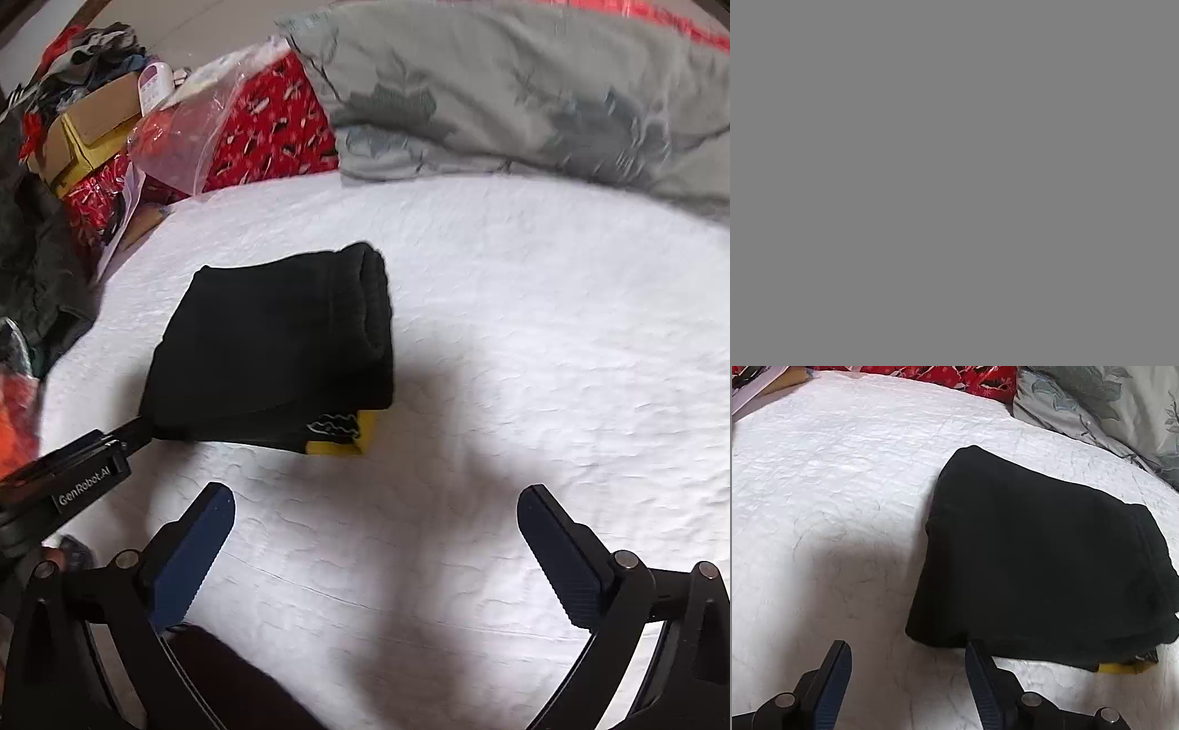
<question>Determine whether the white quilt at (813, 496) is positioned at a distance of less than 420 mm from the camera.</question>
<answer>yes</answer>
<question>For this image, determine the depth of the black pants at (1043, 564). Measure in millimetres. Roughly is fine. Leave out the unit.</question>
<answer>158</answer>
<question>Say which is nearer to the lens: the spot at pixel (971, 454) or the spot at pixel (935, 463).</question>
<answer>spot at pixel (971, 454)</answer>
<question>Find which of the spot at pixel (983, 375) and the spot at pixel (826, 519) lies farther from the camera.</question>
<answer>spot at pixel (983, 375)</answer>
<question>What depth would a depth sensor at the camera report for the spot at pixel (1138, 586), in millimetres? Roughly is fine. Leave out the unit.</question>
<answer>157</answer>
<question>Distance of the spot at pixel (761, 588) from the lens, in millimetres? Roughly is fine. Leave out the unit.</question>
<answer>159</answer>
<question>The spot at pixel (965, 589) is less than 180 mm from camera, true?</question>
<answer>yes</answer>
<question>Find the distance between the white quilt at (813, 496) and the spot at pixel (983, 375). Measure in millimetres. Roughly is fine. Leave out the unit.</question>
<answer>405</answer>
